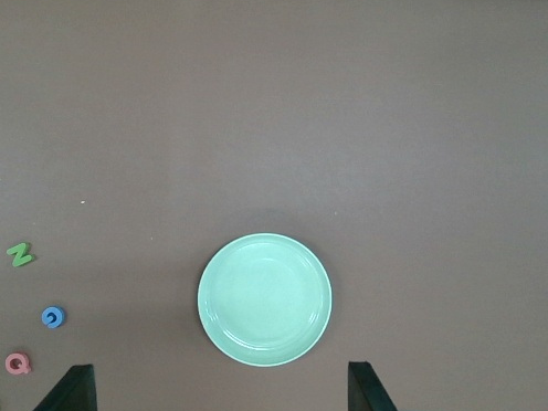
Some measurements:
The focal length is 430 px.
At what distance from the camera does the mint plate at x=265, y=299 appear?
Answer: 64.6 centimeters.
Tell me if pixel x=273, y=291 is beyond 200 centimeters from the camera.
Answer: Nope.
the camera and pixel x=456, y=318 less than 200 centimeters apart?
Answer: Yep.
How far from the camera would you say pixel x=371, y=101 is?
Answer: 66.2 centimeters.
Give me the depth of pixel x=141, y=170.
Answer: 64.0 centimeters.
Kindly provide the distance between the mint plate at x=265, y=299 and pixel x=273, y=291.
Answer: 1.8 centimeters.
